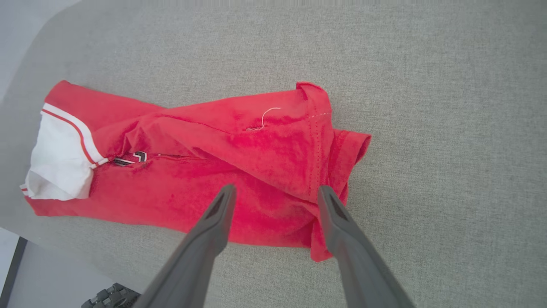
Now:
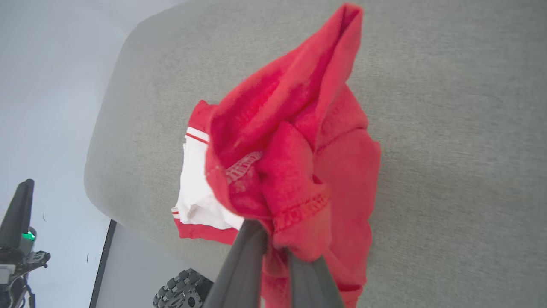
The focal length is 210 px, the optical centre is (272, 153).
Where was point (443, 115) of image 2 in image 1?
[340, 76]
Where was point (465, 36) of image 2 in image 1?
[357, 11]
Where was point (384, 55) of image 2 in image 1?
[291, 28]
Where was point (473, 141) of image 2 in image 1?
[366, 97]
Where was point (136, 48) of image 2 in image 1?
[48, 36]
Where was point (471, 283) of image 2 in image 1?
[375, 229]
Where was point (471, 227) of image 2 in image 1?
[369, 174]
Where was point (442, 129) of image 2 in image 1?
[341, 88]
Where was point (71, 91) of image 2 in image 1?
out of view
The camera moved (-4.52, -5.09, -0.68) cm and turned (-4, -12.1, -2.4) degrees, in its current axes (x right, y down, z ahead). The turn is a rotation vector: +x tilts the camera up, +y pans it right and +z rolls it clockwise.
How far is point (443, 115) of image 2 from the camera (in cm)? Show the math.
In image 1: (340, 76)
Lens distortion: small
Corrected for the turn = (340, 76) rotated by (4, 12.1, 2.4) degrees = (401, 54)
Parallax in y = 54 - 115 = -61 px
Pixels from centre = 54 - 153 = -99 px
Depth = (focal length * move down - pixels from centre * move ahead) / parallax = (210 * (-5.09) - (-99) * (-0.68)) / (-61) = (-1068.9 - 67.32) / (-61) = -1136.22 / (-61) = 18.6 cm
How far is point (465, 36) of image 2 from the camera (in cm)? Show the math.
In image 1: (357, 11)
Lens distortion: too large to triangulate
Estimated depth: about 19.5 cm
